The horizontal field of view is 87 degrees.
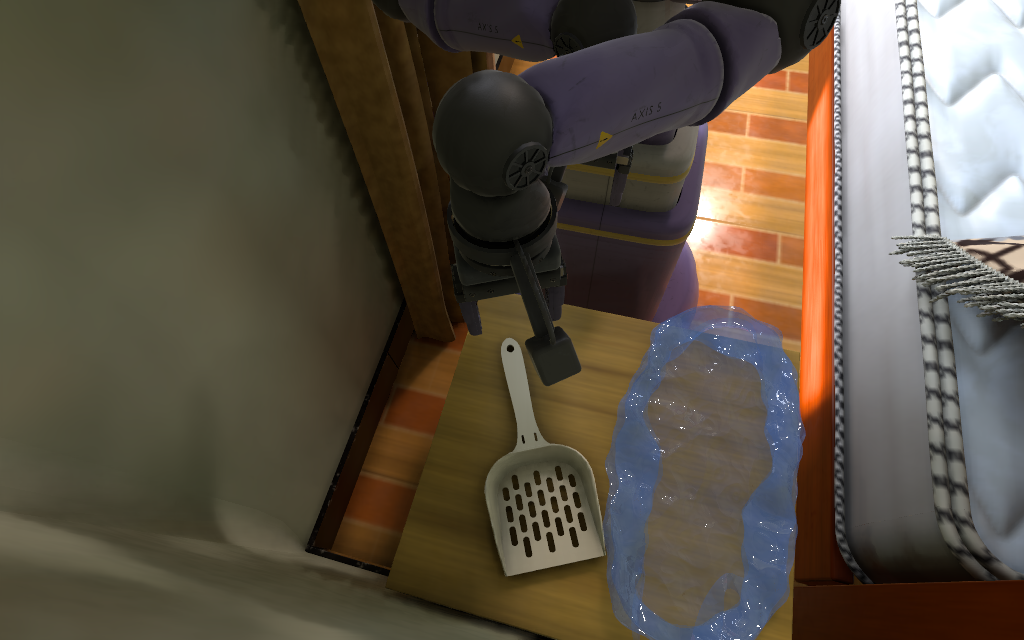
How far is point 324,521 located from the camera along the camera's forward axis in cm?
99.8

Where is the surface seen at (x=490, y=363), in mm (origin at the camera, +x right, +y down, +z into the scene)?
(-28, 57, 700)

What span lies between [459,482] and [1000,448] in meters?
0.59

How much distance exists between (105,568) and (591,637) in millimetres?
451

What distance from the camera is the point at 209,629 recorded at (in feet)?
0.71

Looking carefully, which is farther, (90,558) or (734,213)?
(734,213)

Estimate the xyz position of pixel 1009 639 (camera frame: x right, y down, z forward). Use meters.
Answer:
(0.407, 0.262, 0.441)

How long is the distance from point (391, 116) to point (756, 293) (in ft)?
3.06

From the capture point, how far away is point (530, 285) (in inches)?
12.49

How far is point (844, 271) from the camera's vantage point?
93.0 centimetres

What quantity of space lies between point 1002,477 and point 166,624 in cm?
74.1

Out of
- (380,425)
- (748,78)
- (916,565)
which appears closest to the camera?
(748,78)

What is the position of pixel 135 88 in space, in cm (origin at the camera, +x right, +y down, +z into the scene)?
(-32.3, -19.8, 46.2)

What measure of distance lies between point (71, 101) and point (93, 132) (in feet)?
0.09

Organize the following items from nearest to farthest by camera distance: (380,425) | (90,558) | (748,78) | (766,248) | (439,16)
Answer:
(90,558), (748,78), (439,16), (380,425), (766,248)

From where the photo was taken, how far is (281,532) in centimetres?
86.4

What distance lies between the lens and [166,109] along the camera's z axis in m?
0.50

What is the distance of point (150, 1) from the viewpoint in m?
0.46

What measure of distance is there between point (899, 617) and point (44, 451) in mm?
844

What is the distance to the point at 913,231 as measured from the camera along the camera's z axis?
72.0cm

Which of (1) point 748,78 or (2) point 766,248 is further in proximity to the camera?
(2) point 766,248

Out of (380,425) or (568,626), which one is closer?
(568,626)

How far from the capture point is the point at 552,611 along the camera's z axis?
57.0 centimetres
